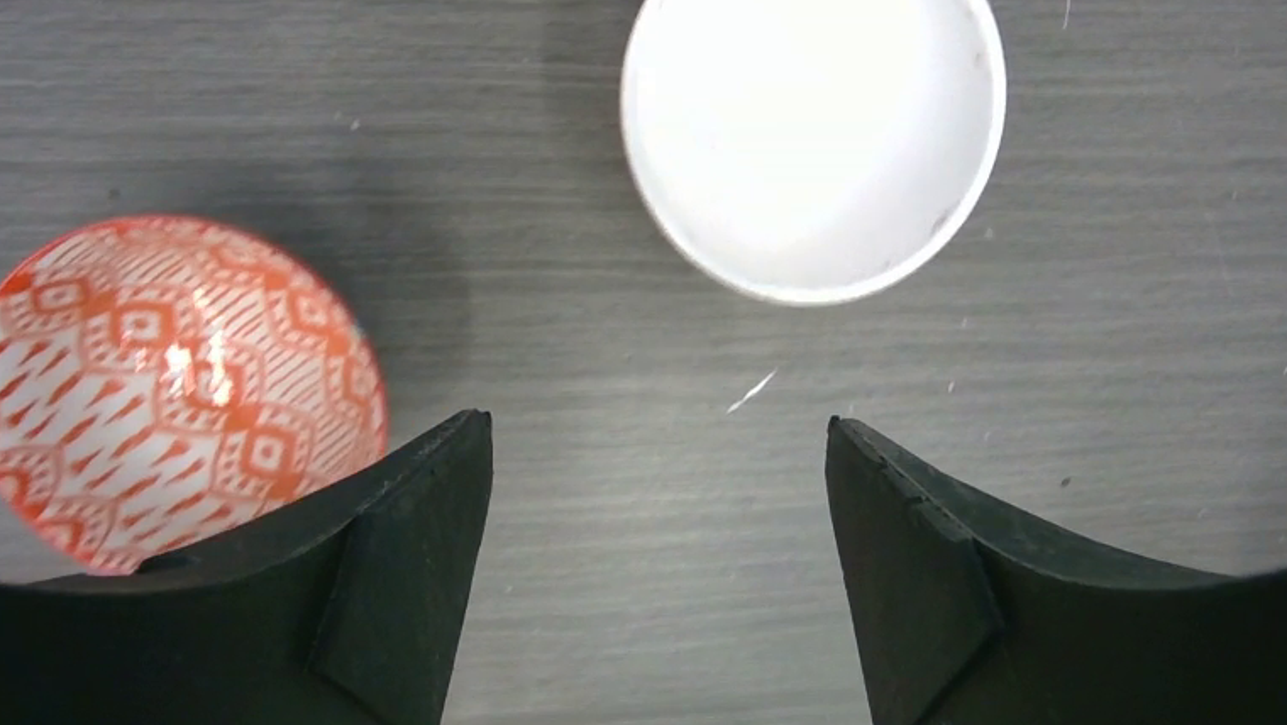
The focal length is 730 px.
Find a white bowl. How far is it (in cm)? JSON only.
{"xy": [815, 97], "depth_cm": 22.2}
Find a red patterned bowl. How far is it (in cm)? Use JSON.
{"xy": [173, 393], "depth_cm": 21.8}
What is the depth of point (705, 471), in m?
0.293
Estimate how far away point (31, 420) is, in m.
0.212
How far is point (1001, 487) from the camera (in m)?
0.308
